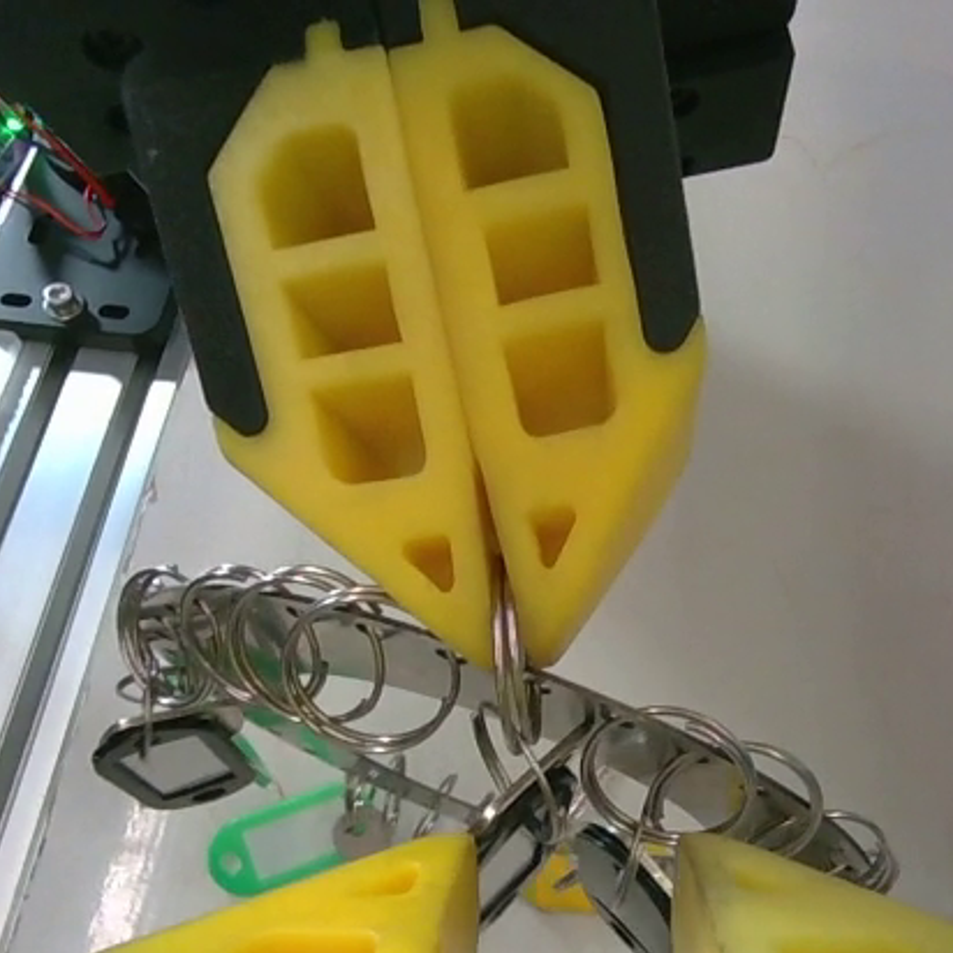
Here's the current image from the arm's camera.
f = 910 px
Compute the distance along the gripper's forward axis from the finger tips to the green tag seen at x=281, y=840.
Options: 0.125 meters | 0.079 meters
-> 0.125 meters
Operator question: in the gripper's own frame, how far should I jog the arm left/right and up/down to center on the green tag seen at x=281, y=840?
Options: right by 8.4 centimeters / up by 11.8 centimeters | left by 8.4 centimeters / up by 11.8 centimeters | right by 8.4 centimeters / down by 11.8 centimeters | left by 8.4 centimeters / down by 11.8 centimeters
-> left by 8.4 centimeters / down by 11.8 centimeters
